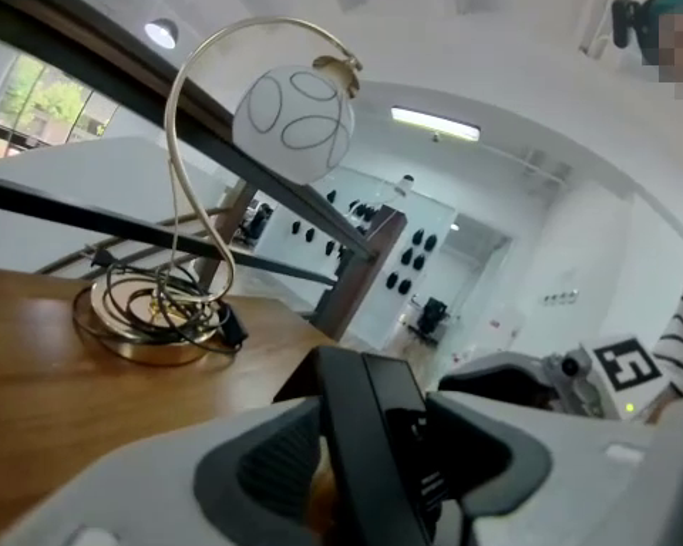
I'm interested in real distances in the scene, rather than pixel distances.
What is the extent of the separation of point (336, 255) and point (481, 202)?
2.410 metres

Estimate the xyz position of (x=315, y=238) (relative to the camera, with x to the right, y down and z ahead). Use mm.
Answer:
(-460, -611, 3753)

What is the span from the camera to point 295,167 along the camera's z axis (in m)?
0.216

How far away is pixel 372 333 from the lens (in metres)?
3.056

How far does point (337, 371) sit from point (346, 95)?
28.1cm

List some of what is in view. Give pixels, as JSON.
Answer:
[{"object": "telephone", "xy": [379, 501]}]

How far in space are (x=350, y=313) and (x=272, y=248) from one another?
298.6cm

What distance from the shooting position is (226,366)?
22.2 centimetres

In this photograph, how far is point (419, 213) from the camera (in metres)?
3.104

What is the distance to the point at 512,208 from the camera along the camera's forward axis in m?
2.510

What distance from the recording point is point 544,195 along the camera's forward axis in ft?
7.629

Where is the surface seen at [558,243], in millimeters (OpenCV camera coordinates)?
(2257, -367, 1616)

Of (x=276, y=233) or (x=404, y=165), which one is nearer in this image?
(x=404, y=165)

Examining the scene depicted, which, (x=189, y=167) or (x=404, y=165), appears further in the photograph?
(x=404, y=165)

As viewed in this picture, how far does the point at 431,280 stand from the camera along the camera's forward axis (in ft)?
13.559

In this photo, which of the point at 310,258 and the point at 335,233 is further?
the point at 310,258

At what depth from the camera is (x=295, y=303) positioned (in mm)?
3248

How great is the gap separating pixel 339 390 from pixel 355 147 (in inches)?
168.22
